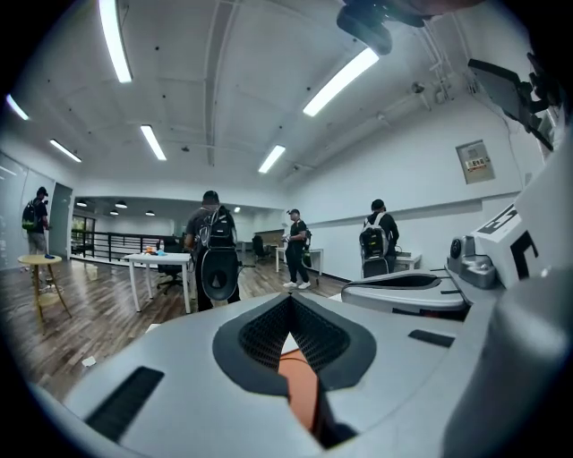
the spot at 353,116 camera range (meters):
2.011
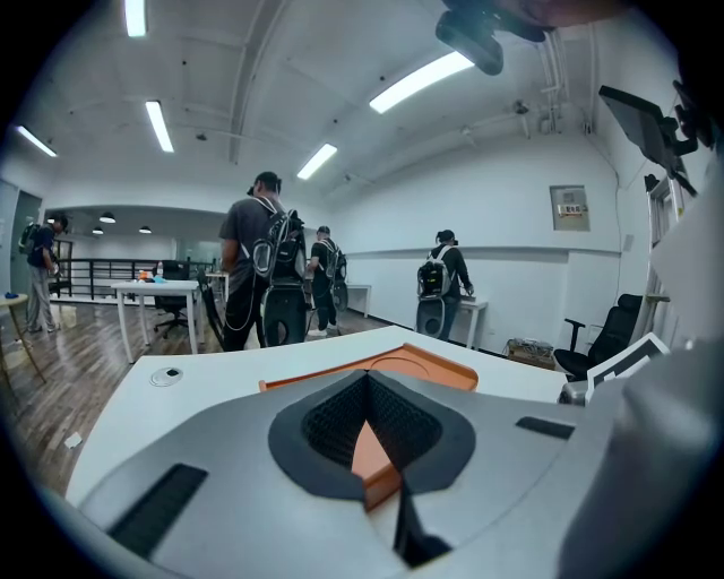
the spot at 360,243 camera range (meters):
3.816
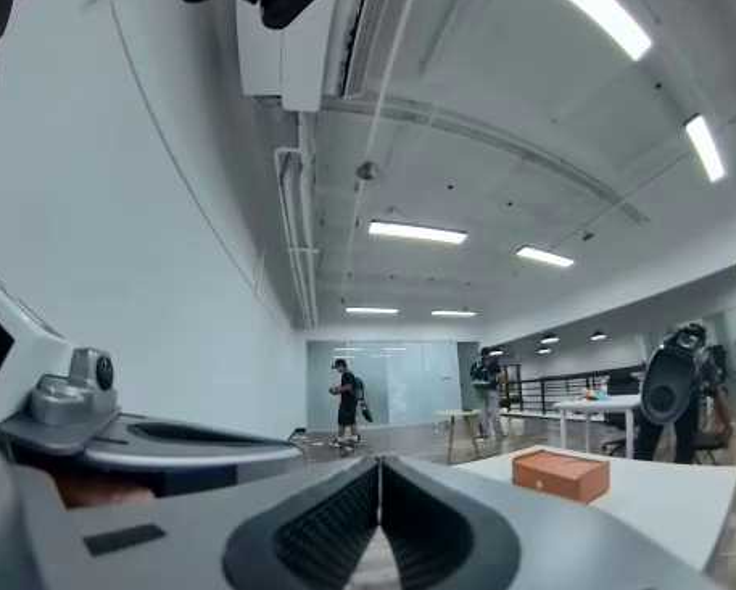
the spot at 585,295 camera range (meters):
3.761
